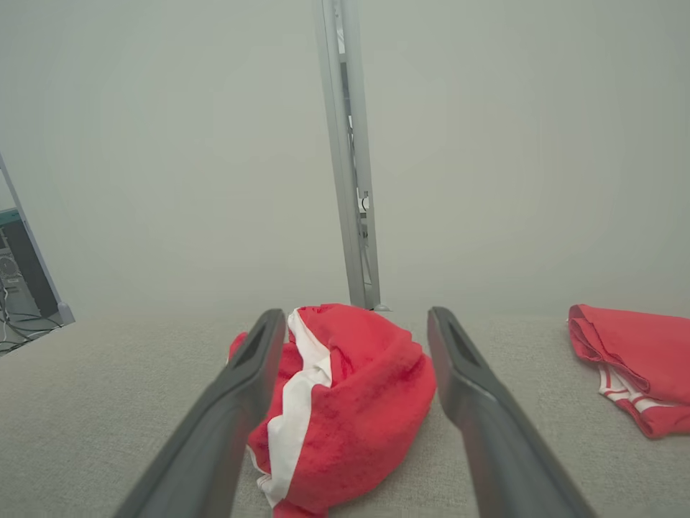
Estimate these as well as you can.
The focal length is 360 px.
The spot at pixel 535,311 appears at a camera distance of 28.9in.
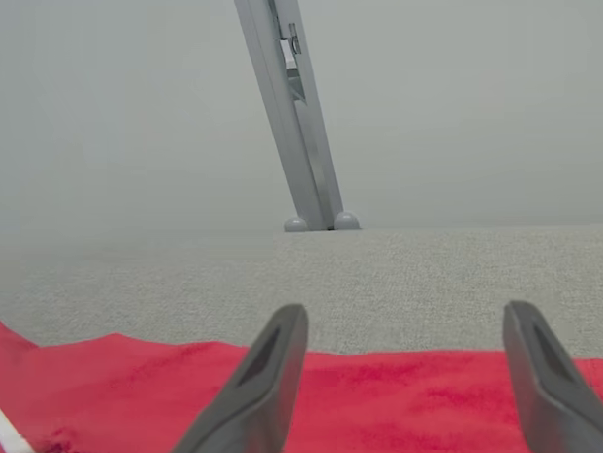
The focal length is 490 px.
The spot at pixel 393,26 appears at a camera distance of 23.6in.
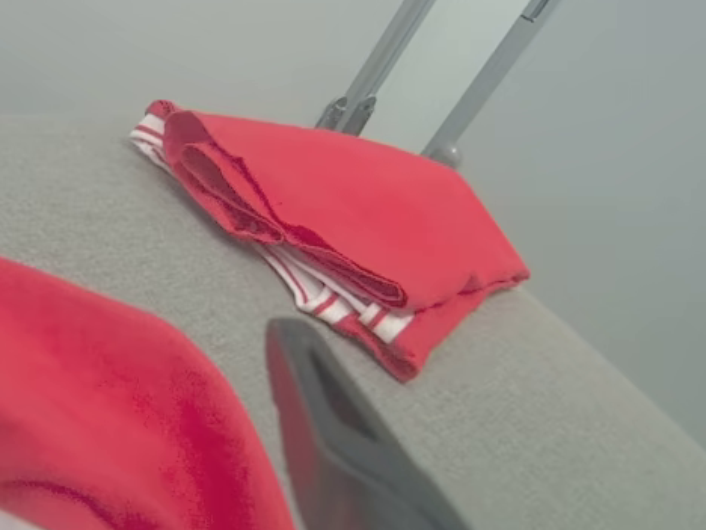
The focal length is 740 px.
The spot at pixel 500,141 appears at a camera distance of 42.9in.
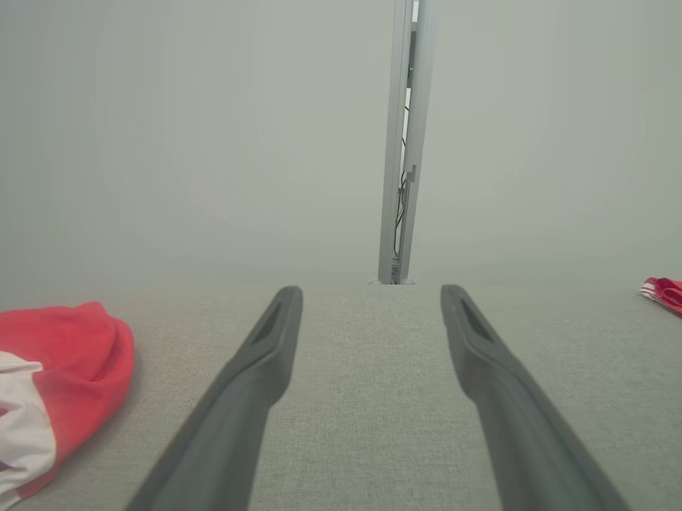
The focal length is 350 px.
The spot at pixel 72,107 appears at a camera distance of 26.6in.
